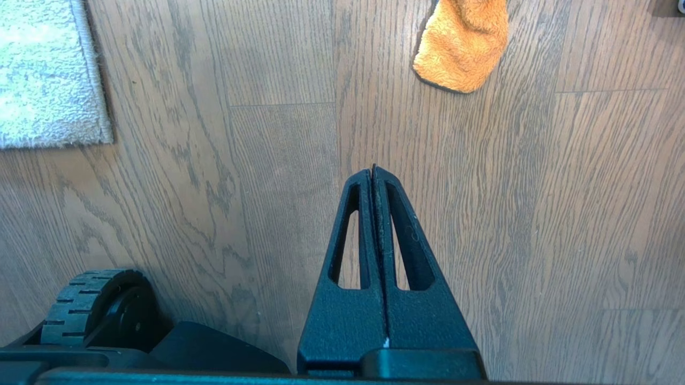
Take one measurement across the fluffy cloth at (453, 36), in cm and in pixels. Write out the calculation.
Physical size ≈ 8.2 cm
Edges: (425, 28), (502, 52)
Size in the image = √((502 - 425)² + (52 - 28)²) = 81 px
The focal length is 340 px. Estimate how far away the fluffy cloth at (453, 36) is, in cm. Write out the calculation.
Depth = focal length × physical size / size in the image = 340 × 8.2 / 81 = 34.4 cm
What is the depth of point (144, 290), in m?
0.48
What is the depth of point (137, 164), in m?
0.43
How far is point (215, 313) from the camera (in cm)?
51.6
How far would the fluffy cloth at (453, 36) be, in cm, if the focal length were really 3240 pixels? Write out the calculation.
Depth = focal length × physical size / size in the image = 3240 × 8.2 / 81 = 328.0 cm
